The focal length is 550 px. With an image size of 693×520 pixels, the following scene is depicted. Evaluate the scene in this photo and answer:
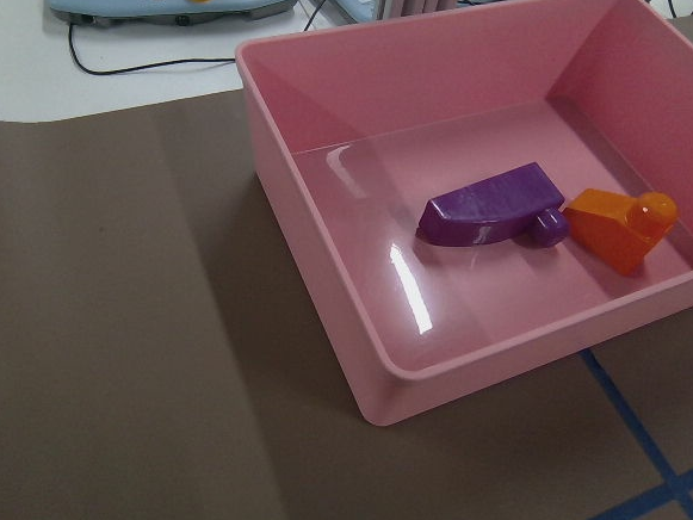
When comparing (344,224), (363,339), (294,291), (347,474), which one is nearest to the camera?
(363,339)

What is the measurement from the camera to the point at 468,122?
1.584 feet

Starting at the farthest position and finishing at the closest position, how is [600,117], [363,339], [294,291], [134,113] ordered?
[600,117] > [134,113] > [294,291] > [363,339]

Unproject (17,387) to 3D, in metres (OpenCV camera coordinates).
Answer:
(-0.190, 0.073, 0.315)

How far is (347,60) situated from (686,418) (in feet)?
1.065

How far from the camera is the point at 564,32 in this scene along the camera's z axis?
457mm

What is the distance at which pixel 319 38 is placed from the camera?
0.368 m

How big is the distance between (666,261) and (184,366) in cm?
35.5

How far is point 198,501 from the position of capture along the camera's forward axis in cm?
29.3

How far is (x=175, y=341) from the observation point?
1.123 ft

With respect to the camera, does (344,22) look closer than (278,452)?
No

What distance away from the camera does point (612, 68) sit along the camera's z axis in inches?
18.54

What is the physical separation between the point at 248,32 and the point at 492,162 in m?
0.399

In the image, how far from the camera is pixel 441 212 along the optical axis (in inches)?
15.07

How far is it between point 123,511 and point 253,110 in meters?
0.238

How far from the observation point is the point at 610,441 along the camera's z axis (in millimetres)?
338

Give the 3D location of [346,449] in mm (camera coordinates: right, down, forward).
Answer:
(0, 109, 317)

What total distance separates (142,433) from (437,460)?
0.552ft

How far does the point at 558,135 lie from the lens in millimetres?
487

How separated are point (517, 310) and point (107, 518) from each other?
277 mm

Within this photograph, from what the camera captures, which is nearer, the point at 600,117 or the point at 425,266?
the point at 425,266

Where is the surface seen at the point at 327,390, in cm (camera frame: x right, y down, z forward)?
(-1.2, 7.9, 33.5)

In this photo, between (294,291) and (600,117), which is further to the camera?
(600,117)
